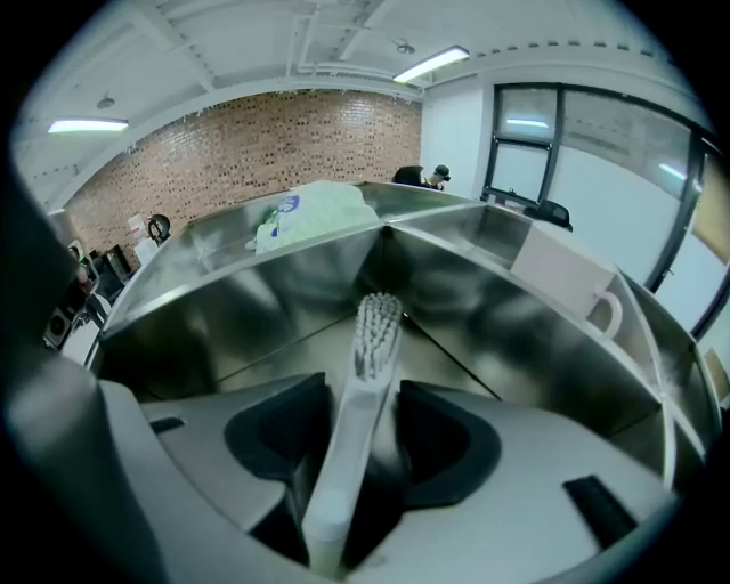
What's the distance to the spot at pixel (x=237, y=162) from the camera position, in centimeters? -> 200.9 centimeters.
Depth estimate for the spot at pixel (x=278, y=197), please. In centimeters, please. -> 34.2 centimeters.
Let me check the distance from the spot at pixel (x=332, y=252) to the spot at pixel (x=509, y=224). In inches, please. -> 10.8 inches.
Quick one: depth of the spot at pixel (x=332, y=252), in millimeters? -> 119 millimeters.
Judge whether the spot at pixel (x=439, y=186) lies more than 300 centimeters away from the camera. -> No.
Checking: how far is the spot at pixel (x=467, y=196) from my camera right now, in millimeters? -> 2235 millimeters.
